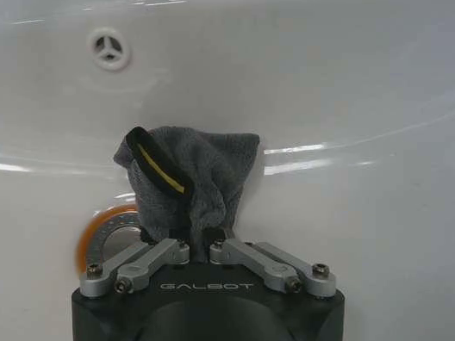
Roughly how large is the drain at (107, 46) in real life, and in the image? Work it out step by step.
Real size ≈ 2.7 cm
Opposite edges: (101, 29), (117, 70)
Apparent size = sqrt((117 - 101)^2 + (70 - 29)^2) = 44 px
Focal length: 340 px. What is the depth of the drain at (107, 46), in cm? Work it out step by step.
Depth = focal length * real size / apparent size = 340 * 2.7 / 44 = 20.9 cm
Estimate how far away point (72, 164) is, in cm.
27.8
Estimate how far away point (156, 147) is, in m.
0.212
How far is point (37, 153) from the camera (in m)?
0.284
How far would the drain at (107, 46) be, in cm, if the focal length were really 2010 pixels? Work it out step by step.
Depth = focal length * real size / apparent size = 2010 * 2.7 / 44 = 123.3 cm
